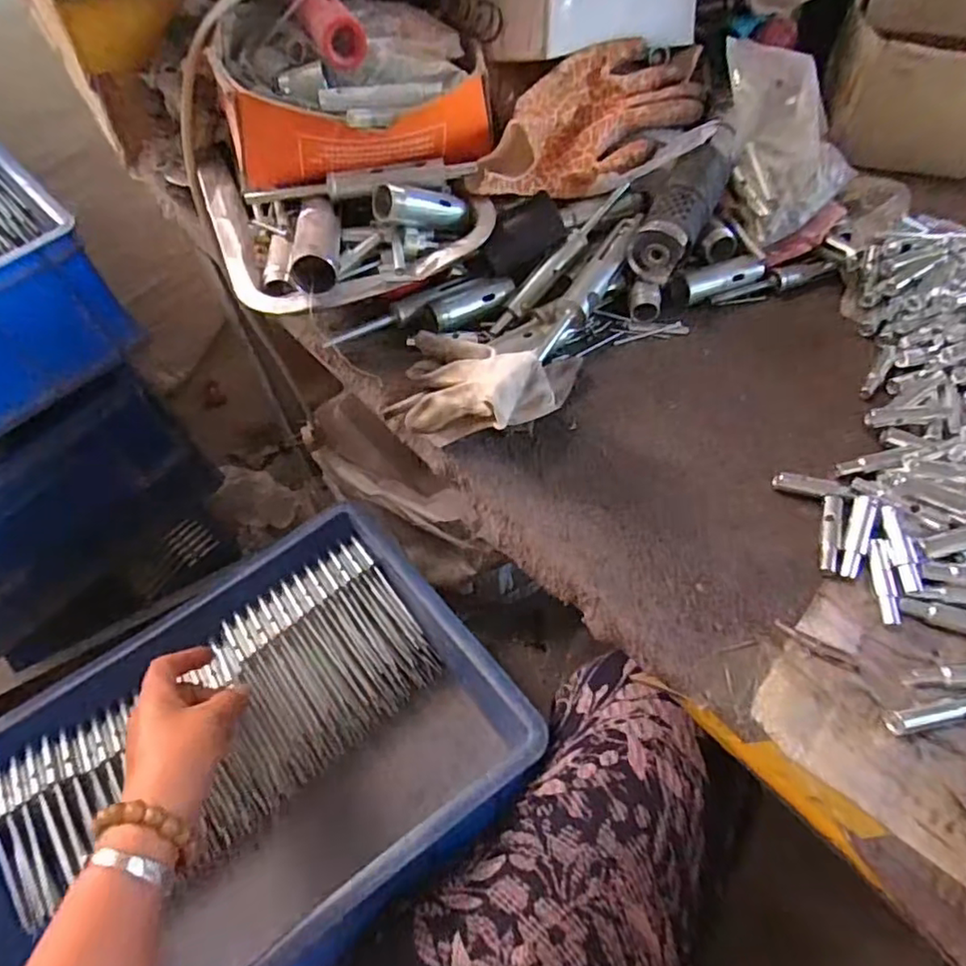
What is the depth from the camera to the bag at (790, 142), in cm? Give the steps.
Opposite edges: (730, 37), (794, 232)
Actual size across the line of sight ~ 15.5 cm
Apparent size = sqrt((794 - 730)**2 + (232 - 37)**2) = 205 px
Focal length ~ 600 px
Distance from the camera = focal length * actual size / apparent size = 600 * 15.5 / 205 = 45.4 cm
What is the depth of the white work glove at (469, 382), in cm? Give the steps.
Opposite edges: (407, 372), (566, 400)
Actual size across the line of sight ~ 10.3 cm
Apparent size = sqrt((566 - 407)**2 + (400 - 372)**2) = 161 px
Distance from the camera = focal length * actual size / apparent size = 600 * 10.3 / 161 = 38.4 cm
